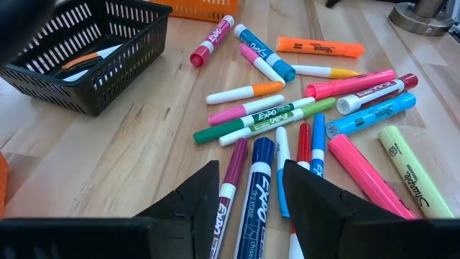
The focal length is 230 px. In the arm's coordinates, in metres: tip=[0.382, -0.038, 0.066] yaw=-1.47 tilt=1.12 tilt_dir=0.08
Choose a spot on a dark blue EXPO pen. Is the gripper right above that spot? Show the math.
Dark blue EXPO pen: at (258, 193)
Where the gripper would land: (244, 222)
Offset right in the image ≈ 0.011 m
Offset up in the image ≈ 0.021 m
Image right, in the arm's axes = (cos(yaw), sin(yaw)) = (cos(-1.47), sin(-1.47)) = (0.101, -0.995)
Image up, in the arm's axes = (-sin(yaw), cos(yaw)) = (0.995, 0.101)
Move = offset right * image right + offset up * image up = 0.011 * (0.101, -0.995) + 0.021 * (0.995, 0.101) = (0.022, -0.009) m
Target = tip + move = (0.382, -0.038) + (0.022, -0.009) = (0.404, -0.047) m
Distance to move = sqrt(0.022^2 + (-0.009)^2) = 0.024 m
Lined up (within 0.02 m)? 0.024 >= 0.02, so no
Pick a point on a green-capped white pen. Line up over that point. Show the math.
Green-capped white pen: at (269, 115)
Where the gripper would land: (244, 222)
Offset right in the image ≈ 0.029 m
Offset up in the image ≈ 0.104 m
Image right, in the arm's axes = (cos(yaw), sin(yaw)) = (cos(-1.47), sin(-1.47)) = (0.101, -0.995)
Image up, in the arm's axes = (-sin(yaw), cos(yaw)) = (0.995, 0.101)
Move = offset right * image right + offset up * image up = 0.029 * (0.101, -0.995) + 0.104 * (0.995, 0.101) = (0.106, -0.018) m
Target = tip + move = (0.382, -0.038) + (0.106, -0.018) = (0.488, -0.056) m
Distance to move = sqrt(0.106^2 + (-0.018)^2) = 0.108 m
Lined up to begin with (within 0.02 m)? 0.108 >= 0.02, so no
